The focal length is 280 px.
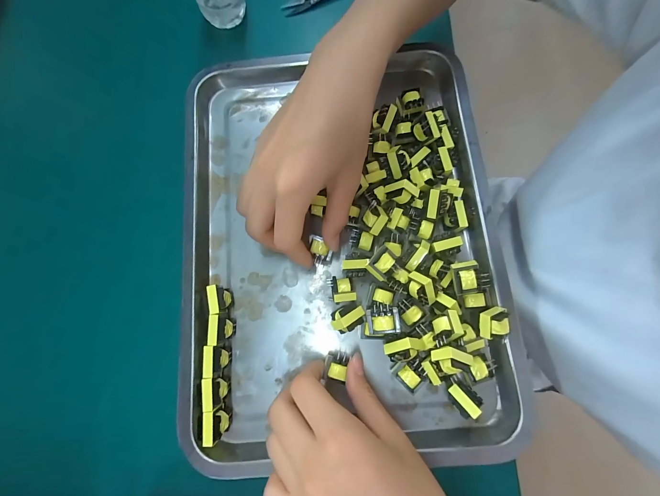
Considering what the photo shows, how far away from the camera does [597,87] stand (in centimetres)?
23.7

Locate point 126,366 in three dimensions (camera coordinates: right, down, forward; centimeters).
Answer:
(-27.6, 15.9, 37.7)

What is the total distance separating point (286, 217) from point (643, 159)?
0.811 ft

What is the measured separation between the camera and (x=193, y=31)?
387 mm

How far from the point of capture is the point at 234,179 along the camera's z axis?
0.943 ft

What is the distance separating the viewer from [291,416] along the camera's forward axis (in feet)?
0.616

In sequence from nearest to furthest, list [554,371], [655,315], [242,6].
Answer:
[655,315]
[554,371]
[242,6]

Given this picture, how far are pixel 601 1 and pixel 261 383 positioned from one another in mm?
391

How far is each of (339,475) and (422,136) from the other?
26.2 centimetres

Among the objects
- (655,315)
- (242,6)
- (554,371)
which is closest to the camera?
(655,315)

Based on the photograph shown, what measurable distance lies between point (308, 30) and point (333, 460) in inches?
18.65

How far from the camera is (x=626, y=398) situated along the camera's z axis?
20.4 centimetres

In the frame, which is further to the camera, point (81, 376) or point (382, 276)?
point (81, 376)

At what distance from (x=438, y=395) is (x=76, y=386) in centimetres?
42.3

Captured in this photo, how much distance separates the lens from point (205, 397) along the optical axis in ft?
0.734

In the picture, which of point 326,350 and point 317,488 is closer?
point 317,488

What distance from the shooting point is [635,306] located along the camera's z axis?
0.208 m

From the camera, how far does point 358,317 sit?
0.236 meters

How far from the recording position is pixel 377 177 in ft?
0.841

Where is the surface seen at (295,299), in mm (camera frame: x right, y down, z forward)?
(-32, 48, 259)

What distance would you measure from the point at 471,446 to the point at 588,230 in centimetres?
19.9

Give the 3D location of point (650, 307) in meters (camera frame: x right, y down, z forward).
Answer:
(0.230, 0.043, 0.200)

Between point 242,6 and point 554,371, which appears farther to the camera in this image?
point 242,6
